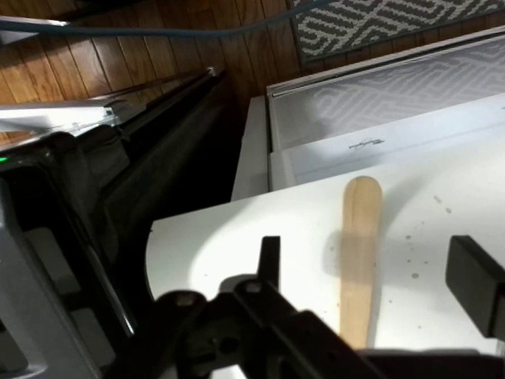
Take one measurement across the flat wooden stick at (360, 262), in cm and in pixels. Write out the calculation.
True size ≈ 1.8 cm
Edges: (338, 261), (377, 263)
Size in pixels = √((377 - 338)² + (263 - 261)²) = 39 px
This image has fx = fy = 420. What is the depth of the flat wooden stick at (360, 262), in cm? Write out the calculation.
Depth = focal length × true size / size in pixels = 420 × 1.8 / 39 = 19.4 cm
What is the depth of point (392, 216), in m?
0.185
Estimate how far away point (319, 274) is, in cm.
19.3
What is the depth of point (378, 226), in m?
0.186
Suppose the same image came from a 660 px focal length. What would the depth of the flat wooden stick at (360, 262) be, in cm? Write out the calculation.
Depth = focal length × true size / size in pixels = 660 × 1.8 / 39 = 30.5 cm
